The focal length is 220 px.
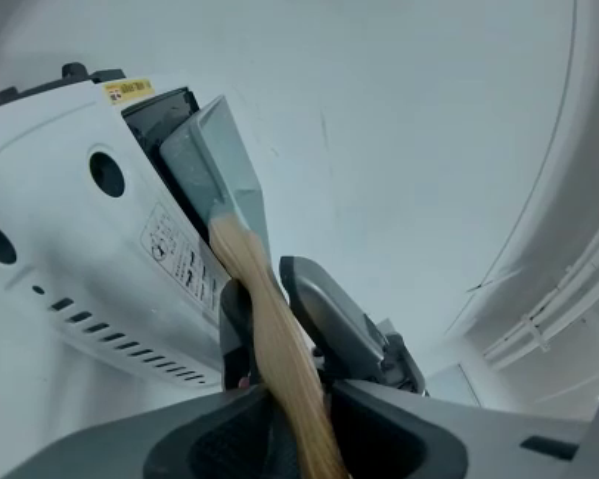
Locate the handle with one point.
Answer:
(275,344)

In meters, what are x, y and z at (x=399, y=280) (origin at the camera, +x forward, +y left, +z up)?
(1.094, -0.523, -0.206)

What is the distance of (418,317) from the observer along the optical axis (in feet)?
4.862

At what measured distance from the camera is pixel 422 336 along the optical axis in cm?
180.3

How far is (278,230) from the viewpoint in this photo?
28.85 inches

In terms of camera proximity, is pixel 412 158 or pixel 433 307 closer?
pixel 412 158

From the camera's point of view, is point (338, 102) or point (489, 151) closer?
point (338, 102)

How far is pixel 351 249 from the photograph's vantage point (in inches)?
34.26

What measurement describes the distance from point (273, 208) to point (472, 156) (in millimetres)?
766

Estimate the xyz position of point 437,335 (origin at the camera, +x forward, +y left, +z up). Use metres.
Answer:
(1.913, -1.417, -0.933)

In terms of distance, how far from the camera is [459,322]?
1819 mm

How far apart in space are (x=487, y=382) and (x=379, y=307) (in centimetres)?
278.9

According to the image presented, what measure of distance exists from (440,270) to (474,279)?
48.1 cm

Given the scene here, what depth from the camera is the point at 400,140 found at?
0.634m

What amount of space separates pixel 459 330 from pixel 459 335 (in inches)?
9.16

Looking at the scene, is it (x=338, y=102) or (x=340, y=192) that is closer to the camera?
(x=338, y=102)

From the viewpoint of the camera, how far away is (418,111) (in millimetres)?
586

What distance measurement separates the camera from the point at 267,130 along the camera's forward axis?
1.786 feet
